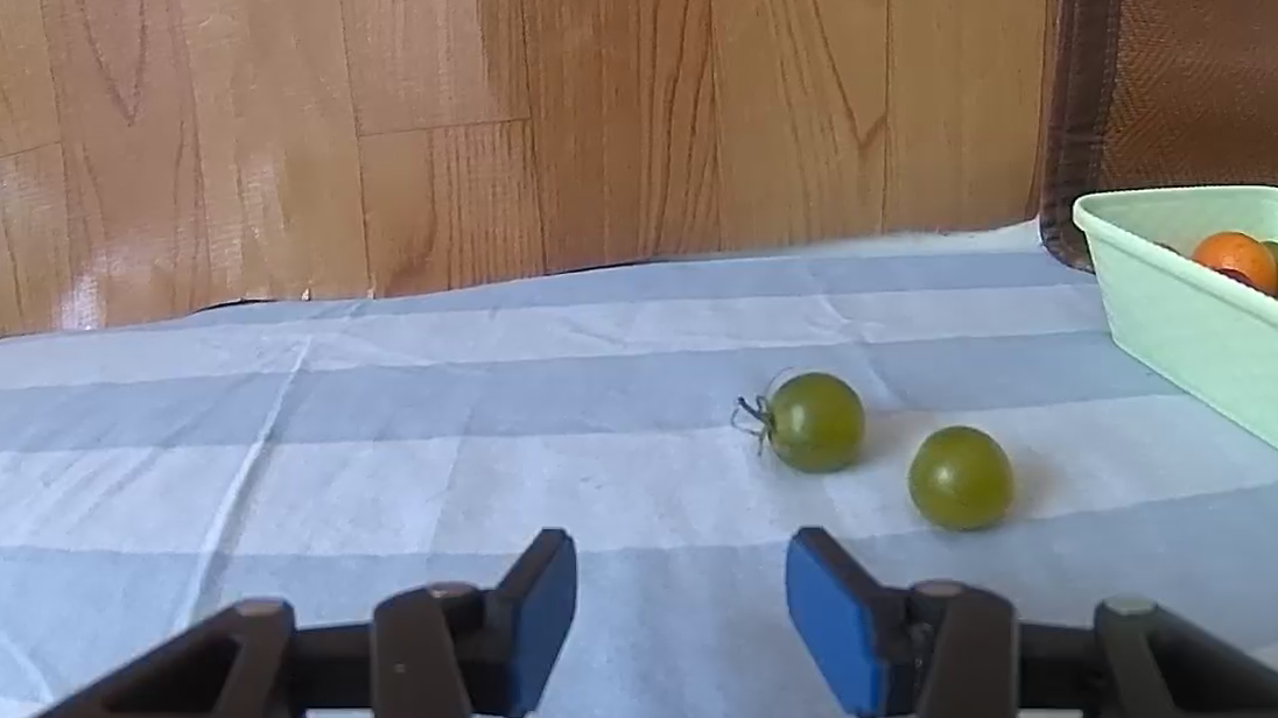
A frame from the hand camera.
the striped tablecloth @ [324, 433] range from camera - 27.5 centimeters
estimated width of the stemmed green tomato - 2.9 centimeters
the stemmed green tomato observed depth - 24.0 centimeters
the green basket z distance from camera - 24.4 centimeters
